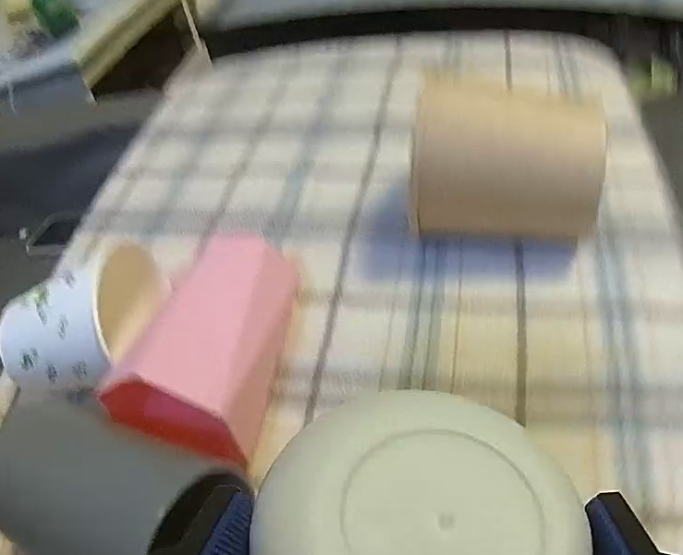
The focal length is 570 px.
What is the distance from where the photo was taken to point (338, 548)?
0.087 metres

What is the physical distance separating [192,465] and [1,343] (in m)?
0.153

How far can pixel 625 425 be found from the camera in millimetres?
211

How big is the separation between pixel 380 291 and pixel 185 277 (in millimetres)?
98

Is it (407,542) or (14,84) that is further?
(14,84)

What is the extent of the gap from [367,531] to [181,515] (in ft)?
0.322

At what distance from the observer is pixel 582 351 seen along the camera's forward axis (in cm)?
24.0

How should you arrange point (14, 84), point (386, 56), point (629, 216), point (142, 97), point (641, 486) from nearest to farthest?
point (641, 486), point (629, 216), point (386, 56), point (142, 97), point (14, 84)

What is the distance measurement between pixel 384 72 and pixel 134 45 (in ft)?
2.747

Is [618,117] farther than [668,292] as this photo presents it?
Yes

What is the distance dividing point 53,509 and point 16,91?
0.924 m

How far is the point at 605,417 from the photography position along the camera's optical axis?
0.708 feet

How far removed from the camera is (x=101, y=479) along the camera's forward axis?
0.169 metres

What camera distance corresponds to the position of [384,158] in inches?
14.32

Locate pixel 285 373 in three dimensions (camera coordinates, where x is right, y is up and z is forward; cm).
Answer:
(-2.7, -4.5, 26.6)

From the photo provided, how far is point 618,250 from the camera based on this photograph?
27.5 cm

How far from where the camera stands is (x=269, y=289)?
0.820 feet

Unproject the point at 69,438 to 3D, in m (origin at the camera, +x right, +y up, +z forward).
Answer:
(-0.101, -0.055, 0.186)

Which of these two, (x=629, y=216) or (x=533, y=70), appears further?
(x=533, y=70)

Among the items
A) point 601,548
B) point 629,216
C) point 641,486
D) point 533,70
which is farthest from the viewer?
point 533,70

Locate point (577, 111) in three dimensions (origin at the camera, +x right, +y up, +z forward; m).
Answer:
(0.107, 0.080, 0.243)

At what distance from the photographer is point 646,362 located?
229 mm
